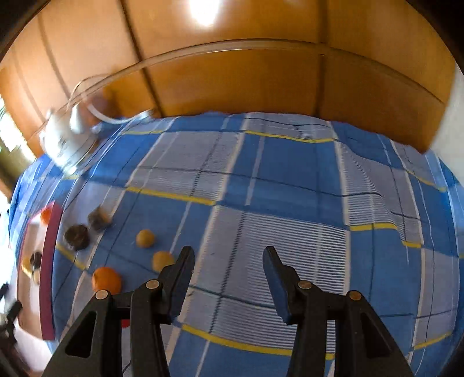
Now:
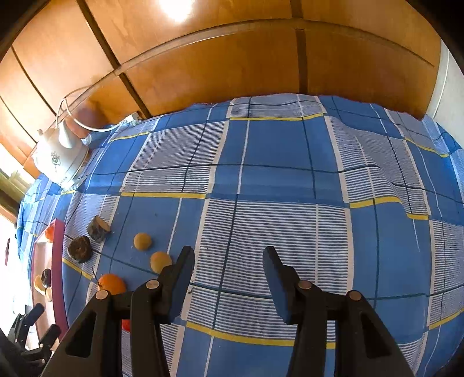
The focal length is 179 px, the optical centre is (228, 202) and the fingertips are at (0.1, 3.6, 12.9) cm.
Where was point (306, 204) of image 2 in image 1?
[310, 223]
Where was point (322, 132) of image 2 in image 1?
[331, 157]
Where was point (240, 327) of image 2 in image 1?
[237, 333]
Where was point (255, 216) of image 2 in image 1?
[261, 228]
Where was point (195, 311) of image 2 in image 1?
[192, 314]
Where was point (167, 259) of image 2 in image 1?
[168, 259]
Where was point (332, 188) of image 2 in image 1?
[335, 210]
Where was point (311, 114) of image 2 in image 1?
[323, 138]
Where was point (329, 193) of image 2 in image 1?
[332, 215]
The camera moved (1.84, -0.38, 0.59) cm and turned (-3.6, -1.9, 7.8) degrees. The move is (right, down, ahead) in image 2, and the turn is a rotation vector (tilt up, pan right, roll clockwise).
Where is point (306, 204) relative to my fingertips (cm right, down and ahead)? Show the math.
Match in image 1: (310, 223)
Lens distortion: too large to triangulate
Depth by eye: about 19.2 cm
Right of the camera: about 9.0 cm
Down from the camera: about 0.3 cm
Offset = (right, down, depth) - fingertips = (9.0, 0.3, 19.2) - (0.1, 3.6, 12.9) = (8.9, -3.3, 6.3) cm
Between the fingers? no
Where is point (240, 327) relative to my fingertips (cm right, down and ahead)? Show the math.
Match in image 1: (237, 333)
Lens distortion: too large to triangulate
Depth by eye: about 14.3 cm
Right of the camera: about 1.1 cm
Down from the camera: about 12.2 cm
Offset = (right, down, depth) - fingertips = (1.1, 12.2, 14.3) - (0.1, 3.6, 12.9) = (1.0, 8.6, 1.4) cm
Between the fingers? no
